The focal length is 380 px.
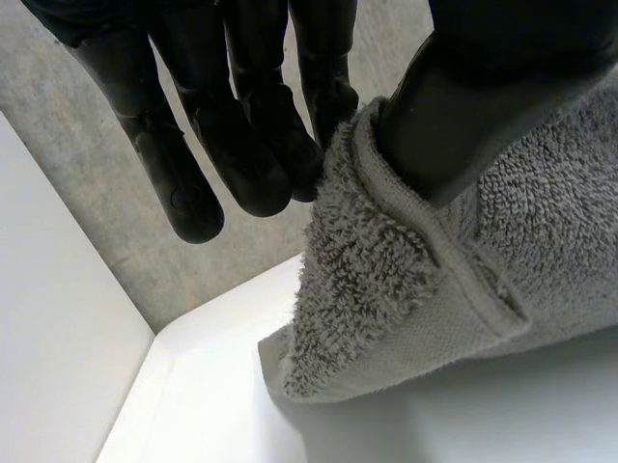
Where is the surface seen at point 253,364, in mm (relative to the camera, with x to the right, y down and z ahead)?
(-63, 146, 425)

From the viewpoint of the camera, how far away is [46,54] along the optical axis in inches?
22.01

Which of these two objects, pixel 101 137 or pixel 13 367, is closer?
pixel 13 367

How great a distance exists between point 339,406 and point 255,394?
103mm

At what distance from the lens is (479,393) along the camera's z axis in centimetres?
26.1

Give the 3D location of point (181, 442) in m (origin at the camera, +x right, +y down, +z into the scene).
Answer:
(-0.123, 0.198, 0.358)

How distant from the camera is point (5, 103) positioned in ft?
1.852

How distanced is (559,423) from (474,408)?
0.049 metres

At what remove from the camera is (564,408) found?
0.225 metres

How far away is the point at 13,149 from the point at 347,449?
0.607 meters

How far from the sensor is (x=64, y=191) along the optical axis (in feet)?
1.980

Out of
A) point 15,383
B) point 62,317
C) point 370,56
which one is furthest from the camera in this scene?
point 370,56

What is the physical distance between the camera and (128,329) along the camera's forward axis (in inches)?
23.04

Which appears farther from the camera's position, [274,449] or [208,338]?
[208,338]

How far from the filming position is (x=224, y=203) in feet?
2.125

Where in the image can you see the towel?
[454,280]

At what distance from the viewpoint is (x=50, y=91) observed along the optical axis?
1.872ft

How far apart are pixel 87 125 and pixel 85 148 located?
0.114 ft
